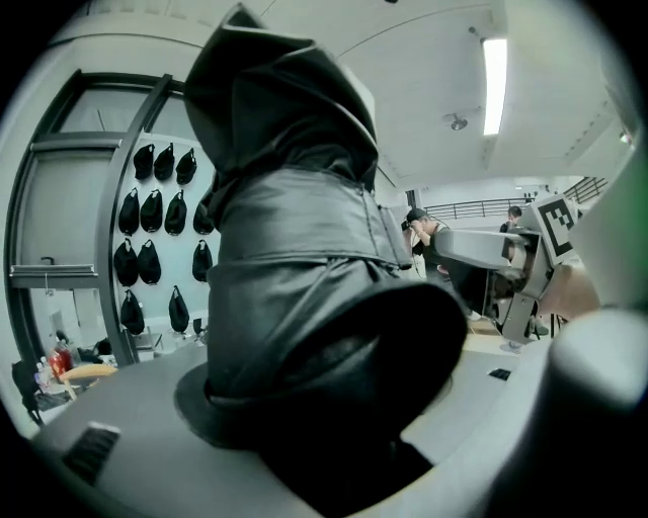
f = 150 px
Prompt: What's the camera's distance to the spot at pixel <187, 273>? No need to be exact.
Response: Somewhere near 81cm.

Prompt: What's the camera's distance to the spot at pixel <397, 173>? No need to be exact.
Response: Somewhere near 272cm.

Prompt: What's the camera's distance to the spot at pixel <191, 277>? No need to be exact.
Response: Somewhere near 83cm.

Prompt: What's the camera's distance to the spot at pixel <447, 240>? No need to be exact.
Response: Somewhere near 12cm.

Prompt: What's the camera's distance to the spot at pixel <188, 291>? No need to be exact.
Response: Somewhere near 81cm.

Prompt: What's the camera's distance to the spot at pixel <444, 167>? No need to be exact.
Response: Somewhere near 215cm.

